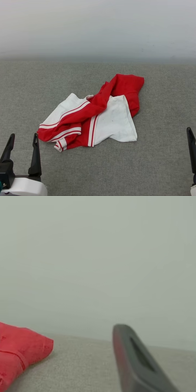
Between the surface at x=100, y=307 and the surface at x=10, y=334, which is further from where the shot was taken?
The surface at x=100, y=307

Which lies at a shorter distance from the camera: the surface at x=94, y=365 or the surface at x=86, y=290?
The surface at x=94, y=365

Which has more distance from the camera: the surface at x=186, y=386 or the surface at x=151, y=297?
The surface at x=151, y=297

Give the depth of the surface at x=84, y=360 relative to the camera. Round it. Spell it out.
Forty-one centimetres

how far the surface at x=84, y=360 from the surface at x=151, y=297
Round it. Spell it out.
Twenty-six centimetres

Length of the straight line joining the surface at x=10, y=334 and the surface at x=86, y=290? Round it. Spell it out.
Twenty-eight centimetres

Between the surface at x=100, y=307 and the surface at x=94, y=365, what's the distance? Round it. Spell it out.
Twenty-five centimetres

